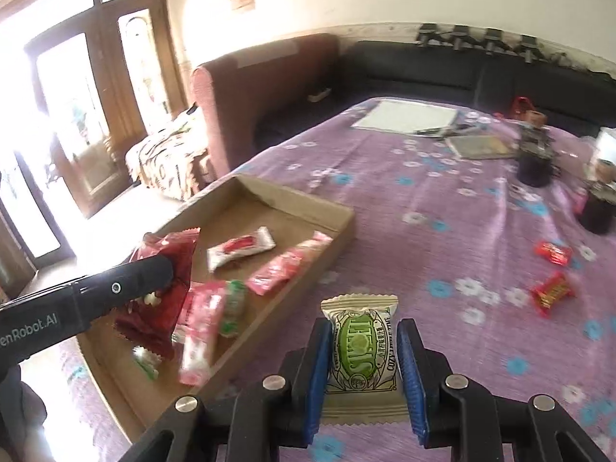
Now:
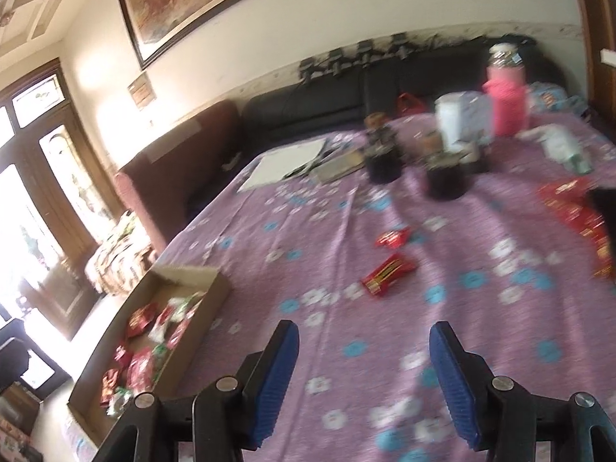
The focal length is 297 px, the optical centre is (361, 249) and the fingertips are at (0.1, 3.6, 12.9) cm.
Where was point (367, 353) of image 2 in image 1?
[530, 375]
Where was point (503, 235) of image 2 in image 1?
out of view
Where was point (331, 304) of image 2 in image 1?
[491, 304]
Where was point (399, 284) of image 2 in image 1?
[559, 306]
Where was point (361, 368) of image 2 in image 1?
[525, 390]
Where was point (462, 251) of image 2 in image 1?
[611, 292]
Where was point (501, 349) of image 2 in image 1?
out of view
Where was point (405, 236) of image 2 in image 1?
[569, 256]
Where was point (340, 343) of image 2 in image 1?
[503, 354]
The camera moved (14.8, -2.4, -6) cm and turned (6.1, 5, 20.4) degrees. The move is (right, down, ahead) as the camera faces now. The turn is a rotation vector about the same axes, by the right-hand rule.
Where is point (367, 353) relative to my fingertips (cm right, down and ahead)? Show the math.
Match in image 1: (530, 375)
Lens distortion: too large to triangulate
Depth by eye ~ 26.3 cm
Right of the camera ~ 0.5 cm
Down from the camera ~ 9.6 cm
From the fingertips = (right, down, depth) - fingertips = (0.5, 9.6, 26.3) - (0.1, 3.6, 12.9) = (0.4, 6.0, 13.4) cm
Between the fingers? no
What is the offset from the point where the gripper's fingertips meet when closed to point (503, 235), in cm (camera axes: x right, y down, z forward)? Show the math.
Match in image 1: out of view, so can't triangulate
Depth by eye ~ 30.9 cm
Right of the camera ~ 16.1 cm
Down from the camera ~ -1.6 cm
From the fingertips = (right, down, depth) - fingertips = (16.1, -1.6, 30.9) - (0.1, 3.6, 12.9) = (16.0, -5.2, 18.0) cm
Between the fingers? no
